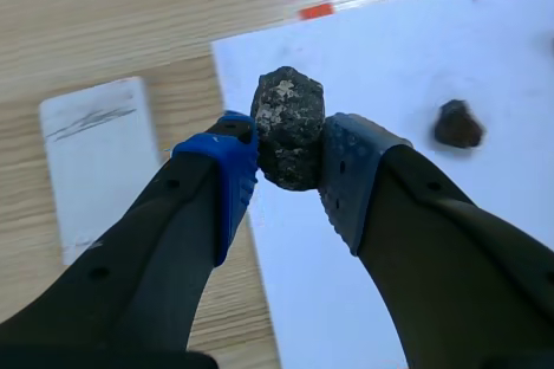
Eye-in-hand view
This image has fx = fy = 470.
Input: need width of the dark grey mineral at (x=288, y=99)
Give it in centimetres.
Output: 2 cm
Input: Could you tell me how long the dark grey mineral at (x=288, y=99) is in the real world?
A. 8 cm B. 4 cm C. 2 cm D. 18 cm
Output: B
Input: Give me the depth of the dark grey mineral at (x=288, y=99).
A. 8 cm B. 5 cm C. 3 cm D. 14 cm
Output: D
